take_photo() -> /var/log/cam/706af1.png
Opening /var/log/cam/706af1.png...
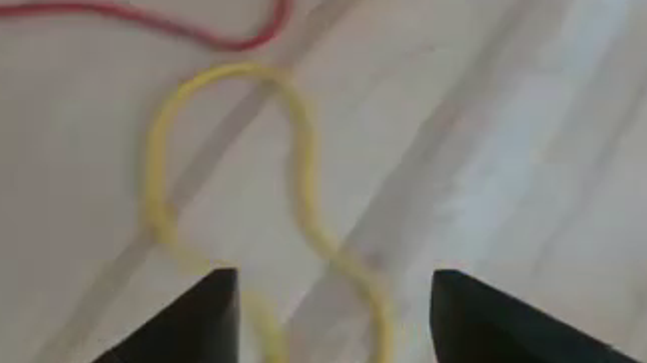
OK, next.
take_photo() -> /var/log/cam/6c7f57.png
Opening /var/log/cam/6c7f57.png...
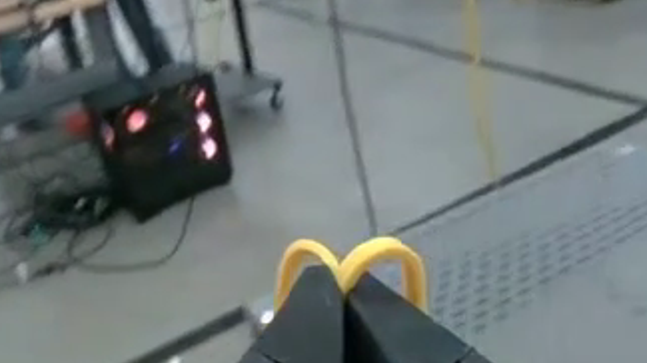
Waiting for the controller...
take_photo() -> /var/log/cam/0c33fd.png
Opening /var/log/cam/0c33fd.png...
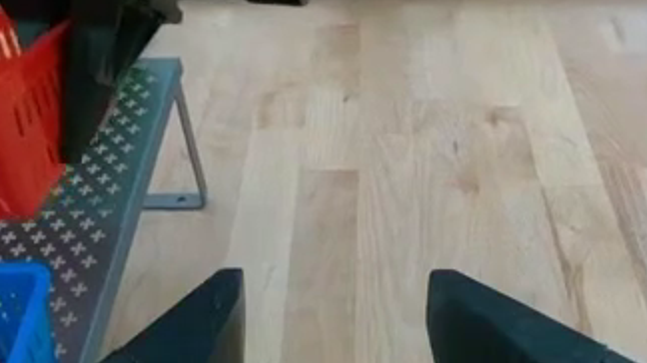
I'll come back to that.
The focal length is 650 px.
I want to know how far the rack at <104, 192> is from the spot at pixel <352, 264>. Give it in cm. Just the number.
19.6
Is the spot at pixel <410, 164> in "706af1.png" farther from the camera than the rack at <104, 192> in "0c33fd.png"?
no
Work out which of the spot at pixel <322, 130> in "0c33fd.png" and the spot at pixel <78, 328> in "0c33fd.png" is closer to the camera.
spot at pixel <78, 328> in "0c33fd.png"
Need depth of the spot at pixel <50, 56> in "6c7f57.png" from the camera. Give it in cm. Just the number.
265.7
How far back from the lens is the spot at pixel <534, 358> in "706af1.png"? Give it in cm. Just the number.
7.5
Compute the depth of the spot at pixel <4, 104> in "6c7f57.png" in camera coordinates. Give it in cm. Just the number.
226.6
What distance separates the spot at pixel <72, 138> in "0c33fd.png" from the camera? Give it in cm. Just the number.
25.0
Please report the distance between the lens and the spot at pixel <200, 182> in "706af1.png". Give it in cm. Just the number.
14.8
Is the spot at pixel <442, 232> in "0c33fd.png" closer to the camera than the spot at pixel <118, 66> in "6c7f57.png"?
yes
